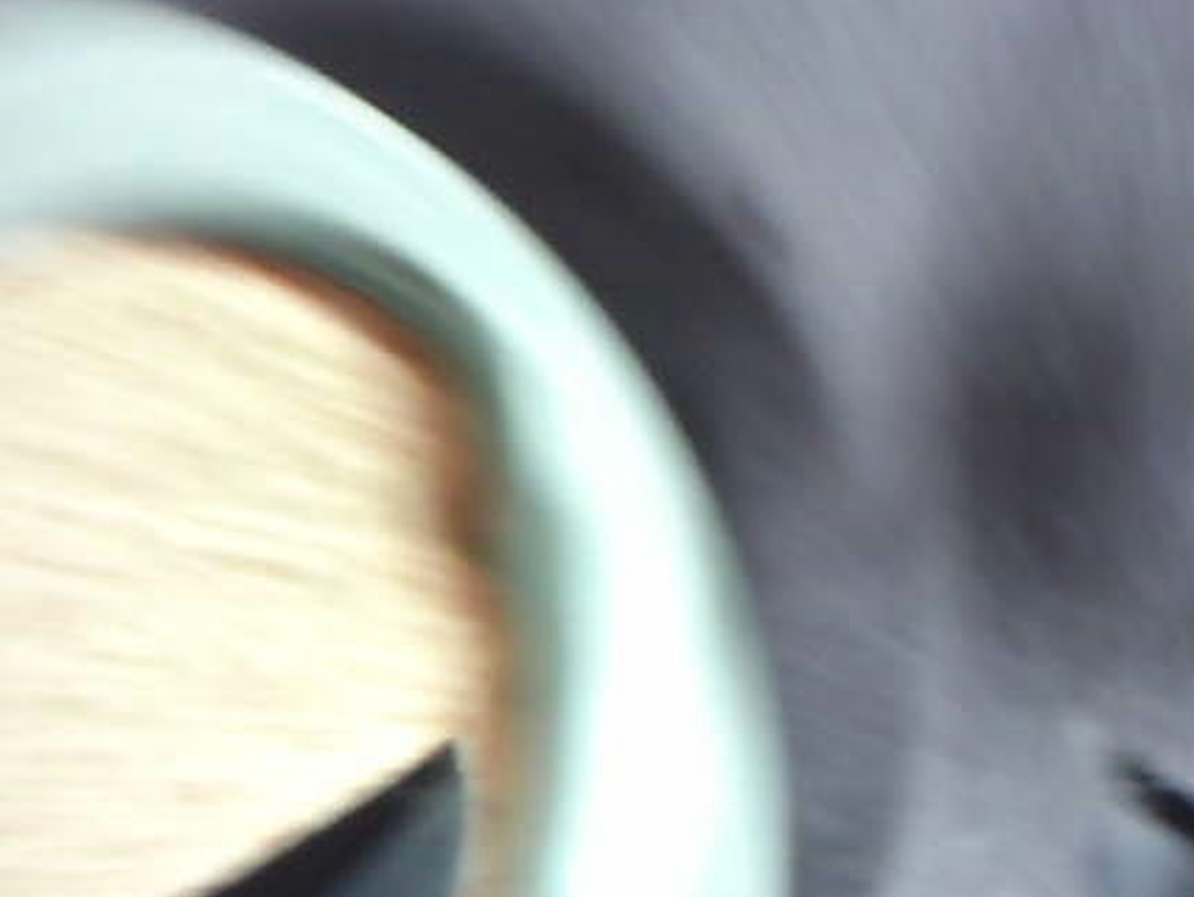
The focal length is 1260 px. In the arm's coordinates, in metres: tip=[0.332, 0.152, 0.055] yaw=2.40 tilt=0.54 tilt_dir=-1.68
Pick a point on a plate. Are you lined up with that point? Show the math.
Plate: at (26, 105)
Going straight down, the gripper lands at: (872, 737)
Gap right in the image: about -0.114 m
Gap up in the image: about 0.086 m
Image right, in the arm's axes = (cos(yaw), sin(yaw)) = (cos(2.40), sin(2.40)) = (-0.737, 0.675)
Image up, in the arm's axes = (-sin(yaw), cos(yaw)) = (-0.675, -0.737)
Move = gap right * image right + gap up * image up = -0.114 * (-0.737, 0.675) + 0.086 * (-0.675, -0.737) = (0.026, -0.140) m
Target = tip + move = (0.332, 0.152) + (0.026, -0.140) = (0.358, 0.012) m
Length of the move = sqrt(0.026^2 + (-0.140)^2) = 0.142 m
Lined up (within 0.02 m)? 0.142 >= 0.02, so no
